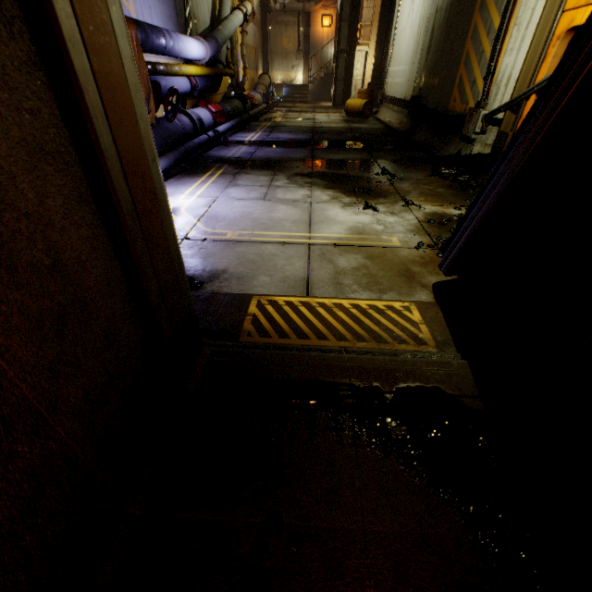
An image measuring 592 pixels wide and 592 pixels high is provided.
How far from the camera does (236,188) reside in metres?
5.19

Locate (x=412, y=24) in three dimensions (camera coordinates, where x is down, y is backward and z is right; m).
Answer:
(-10.57, -11.52, 4.52)

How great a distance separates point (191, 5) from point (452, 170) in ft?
36.8

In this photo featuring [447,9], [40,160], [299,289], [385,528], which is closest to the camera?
[40,160]

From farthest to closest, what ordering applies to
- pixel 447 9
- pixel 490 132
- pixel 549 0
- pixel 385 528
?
pixel 447 9
pixel 490 132
pixel 549 0
pixel 385 528

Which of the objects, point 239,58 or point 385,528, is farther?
point 239,58

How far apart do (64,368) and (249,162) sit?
678cm

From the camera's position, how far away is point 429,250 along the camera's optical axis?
3406 mm

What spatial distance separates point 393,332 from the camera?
2.20 metres

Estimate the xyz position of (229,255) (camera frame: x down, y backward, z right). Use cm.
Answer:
(-44, -323, -72)

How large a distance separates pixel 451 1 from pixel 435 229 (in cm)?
879

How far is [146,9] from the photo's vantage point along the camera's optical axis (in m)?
7.74

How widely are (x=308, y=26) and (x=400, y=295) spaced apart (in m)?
29.9

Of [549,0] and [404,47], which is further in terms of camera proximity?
[404,47]

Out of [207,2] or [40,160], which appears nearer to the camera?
[40,160]

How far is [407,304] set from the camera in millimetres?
2529

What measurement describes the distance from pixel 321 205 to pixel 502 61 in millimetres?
5056

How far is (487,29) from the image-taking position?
20.9 ft

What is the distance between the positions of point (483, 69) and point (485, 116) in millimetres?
1202

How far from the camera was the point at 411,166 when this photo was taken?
263 inches

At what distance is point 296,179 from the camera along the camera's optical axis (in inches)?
223

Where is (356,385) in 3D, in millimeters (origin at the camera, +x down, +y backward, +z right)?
(517, -1716, 351)

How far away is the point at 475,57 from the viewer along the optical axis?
268 inches
